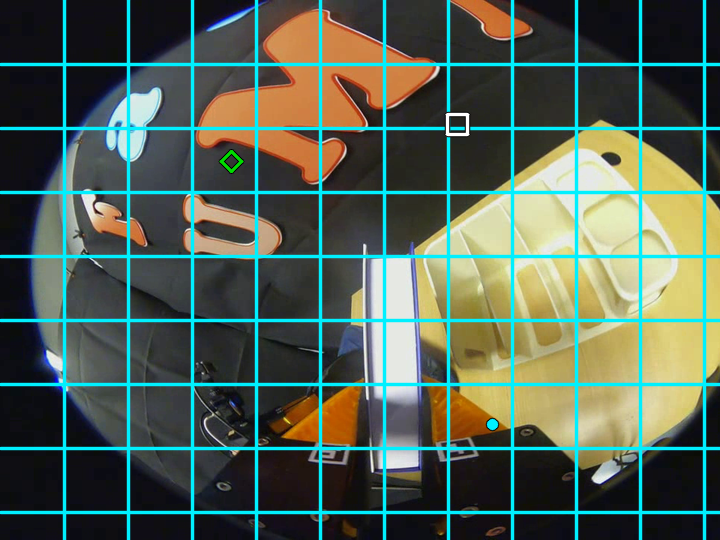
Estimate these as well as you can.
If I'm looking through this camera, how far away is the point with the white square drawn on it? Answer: The point with the white square drawn on it sits about 336 mm away.
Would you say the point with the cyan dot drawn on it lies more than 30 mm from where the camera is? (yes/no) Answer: Yes
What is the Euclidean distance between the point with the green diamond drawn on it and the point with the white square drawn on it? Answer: ~446 mm
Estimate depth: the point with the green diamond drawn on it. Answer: It's about 385 mm away.
